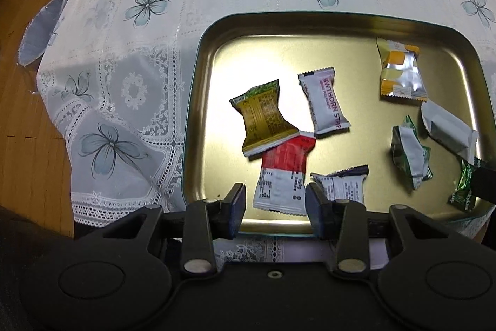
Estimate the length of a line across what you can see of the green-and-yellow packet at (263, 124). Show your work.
Physical size ≈ 5.8 cm
Opposite edges: (249, 90), (273, 147)
Apparent size = √((273 - 249)² + (147 - 90)²) = 62 px
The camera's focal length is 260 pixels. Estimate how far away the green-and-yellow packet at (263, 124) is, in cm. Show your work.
Depth = focal length × physical size / apparent size = 260 × 5.8 / 62 = 24.3 cm
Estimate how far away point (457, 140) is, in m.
0.214
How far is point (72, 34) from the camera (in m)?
0.324
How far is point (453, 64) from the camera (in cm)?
25.6
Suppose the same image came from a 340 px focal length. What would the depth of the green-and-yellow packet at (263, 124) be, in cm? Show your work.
Depth = focal length × physical size / apparent size = 340 × 5.8 / 62 = 31.8 cm
